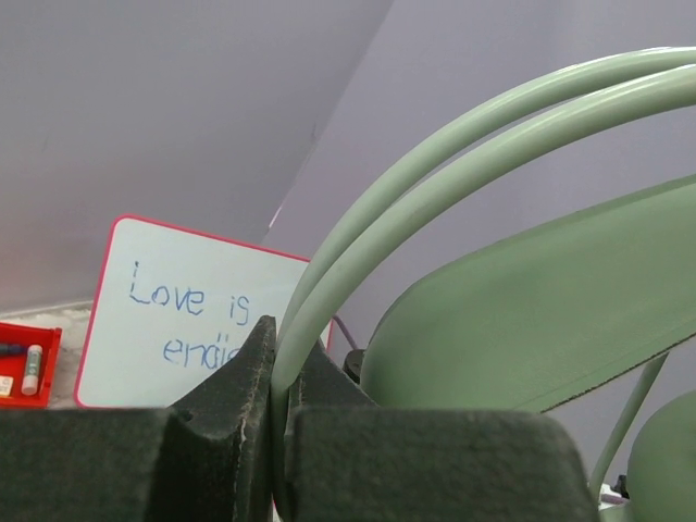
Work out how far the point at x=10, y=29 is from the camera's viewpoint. 48.1 cm
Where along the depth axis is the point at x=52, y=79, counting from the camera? 54.5 cm
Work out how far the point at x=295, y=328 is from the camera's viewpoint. 9.6 cm
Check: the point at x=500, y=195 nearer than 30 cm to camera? No
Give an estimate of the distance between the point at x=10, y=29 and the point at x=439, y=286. 59.3 cm
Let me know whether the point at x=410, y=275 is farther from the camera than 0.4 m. Yes
